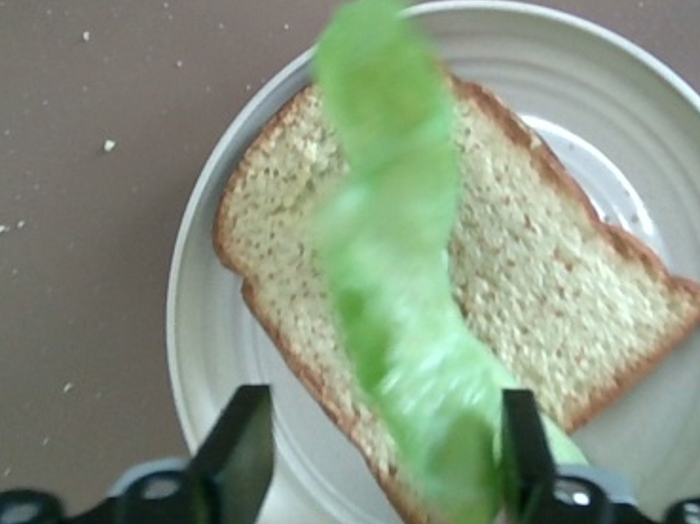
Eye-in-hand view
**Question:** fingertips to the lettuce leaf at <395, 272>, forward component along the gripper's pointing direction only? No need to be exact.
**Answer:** Roughly 1 inch.

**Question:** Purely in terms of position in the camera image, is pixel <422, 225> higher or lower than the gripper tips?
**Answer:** In the camera image, pixel <422, 225> appears higher than the gripper tips.

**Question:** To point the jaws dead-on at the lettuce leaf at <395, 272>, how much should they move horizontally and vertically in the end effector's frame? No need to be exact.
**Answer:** Roughly 0 inches to the right and 1 inch up.

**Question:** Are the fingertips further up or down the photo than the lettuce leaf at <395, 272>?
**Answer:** The fingertips are further down in the photo.

